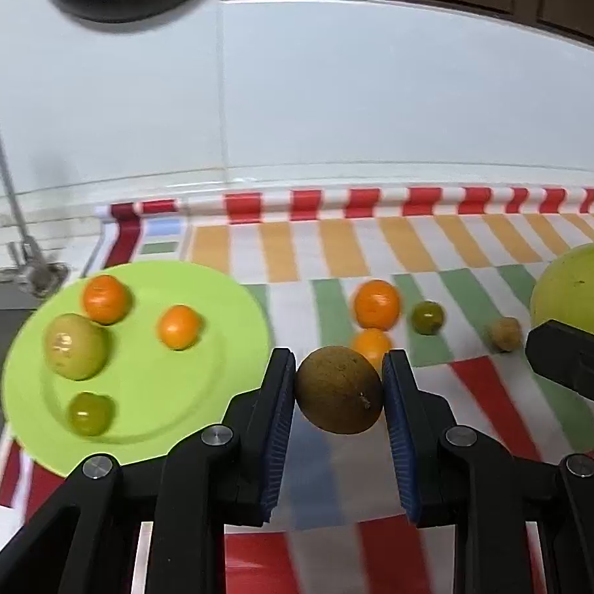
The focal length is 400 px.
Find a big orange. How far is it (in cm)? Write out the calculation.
Position in the image: (377, 299)
Opposite edges: (352, 305), (400, 305)
Size in the image = 400 − 352 = 48 px
Physical size ≈ 3.7 cm
Distance from the camera = focal length × physical size / size in the image = 400 × 3.7 / 48 = 30.8 cm
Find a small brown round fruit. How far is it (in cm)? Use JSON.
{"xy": [337, 385], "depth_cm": 10.8}
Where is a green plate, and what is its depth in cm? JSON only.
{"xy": [166, 394], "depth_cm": 25.4}
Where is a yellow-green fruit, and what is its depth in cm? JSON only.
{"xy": [75, 344], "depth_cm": 23.5}
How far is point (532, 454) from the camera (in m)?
0.23
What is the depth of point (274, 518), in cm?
19.3
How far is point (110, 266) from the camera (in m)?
0.38
